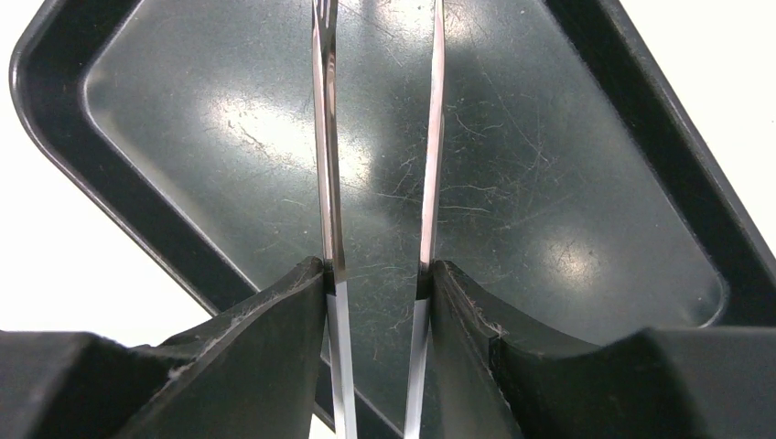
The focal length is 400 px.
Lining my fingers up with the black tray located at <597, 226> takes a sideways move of 112 mm right.
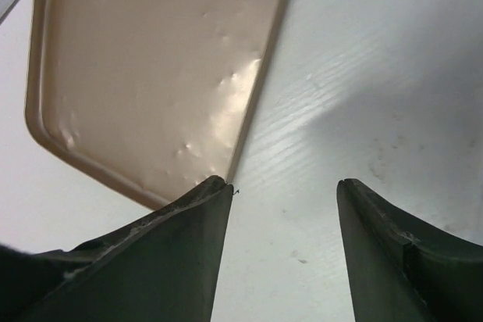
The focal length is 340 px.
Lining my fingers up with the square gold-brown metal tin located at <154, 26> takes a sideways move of 87 mm left.
